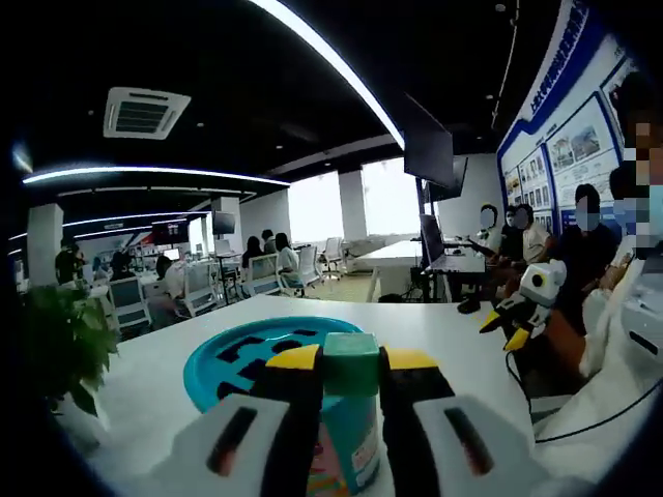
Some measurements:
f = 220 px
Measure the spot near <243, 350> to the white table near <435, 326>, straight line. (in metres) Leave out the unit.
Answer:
0.57
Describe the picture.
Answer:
A wrist camera view shows a gripper above a white table in a busy office, with people seated at desks and along a wall of posters.
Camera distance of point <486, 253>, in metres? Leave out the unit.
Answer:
1.99
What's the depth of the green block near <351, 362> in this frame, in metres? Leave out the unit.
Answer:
0.11
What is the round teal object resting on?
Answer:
The round teal object is resting on a white table.
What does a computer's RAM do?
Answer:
RAM temporarily stores the data and programs a computer is currently using.
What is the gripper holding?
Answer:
The gripper is holding a green block between its yellow-tipped fingers.
